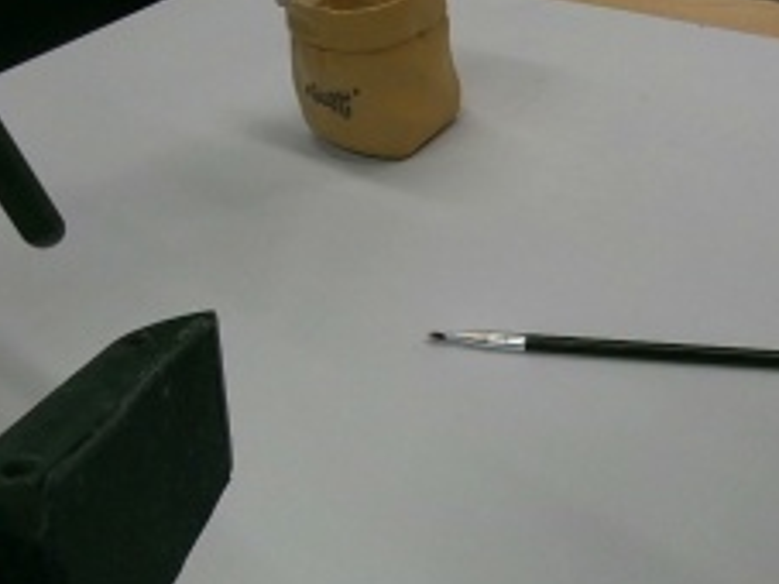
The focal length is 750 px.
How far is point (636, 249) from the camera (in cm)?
30.0
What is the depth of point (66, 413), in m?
0.068
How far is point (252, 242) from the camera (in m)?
0.336
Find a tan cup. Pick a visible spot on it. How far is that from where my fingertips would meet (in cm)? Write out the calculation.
Where the fingertips would meet: at (534, 342), depth ≈ 11.2 cm
Tan cup: at (379, 91), depth ≈ 34.6 cm
Forward = object depth - fingertip depth = 34.6 - 11.2 = 23.4 cm
Right of the fingertips ≈ -5.3 cm
Down from the fingertips ≈ -10.3 cm
Distance = √(forward² + right² + down²) = √(23.4² + (-5.3)² + (-10.3)²) = 26.1 cm
